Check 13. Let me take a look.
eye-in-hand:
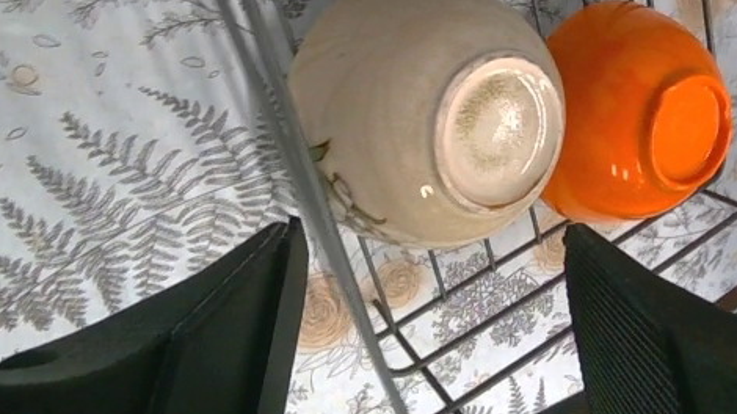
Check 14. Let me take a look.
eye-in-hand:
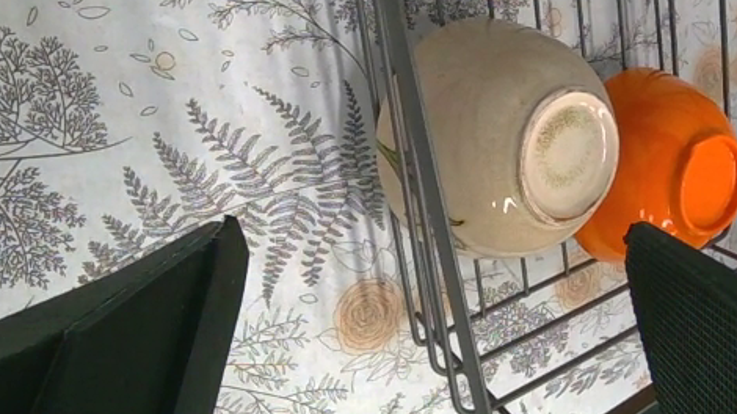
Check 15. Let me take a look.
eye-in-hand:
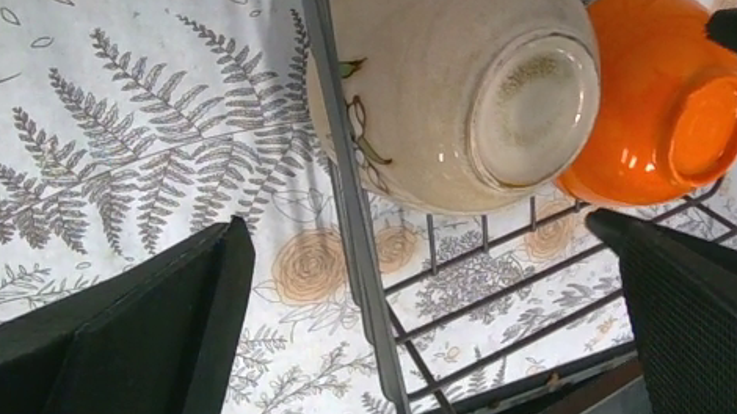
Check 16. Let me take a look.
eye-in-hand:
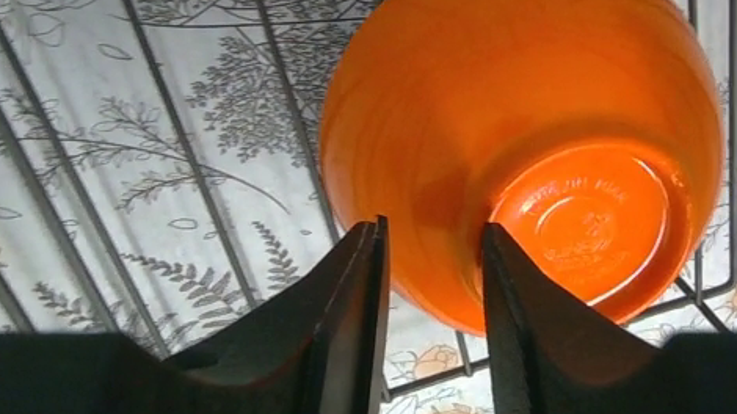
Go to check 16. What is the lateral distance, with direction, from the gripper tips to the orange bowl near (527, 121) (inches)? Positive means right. 0.8
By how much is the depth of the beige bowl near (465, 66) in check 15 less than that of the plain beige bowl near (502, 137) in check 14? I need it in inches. 2.0
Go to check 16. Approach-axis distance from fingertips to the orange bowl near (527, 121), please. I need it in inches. 0.5
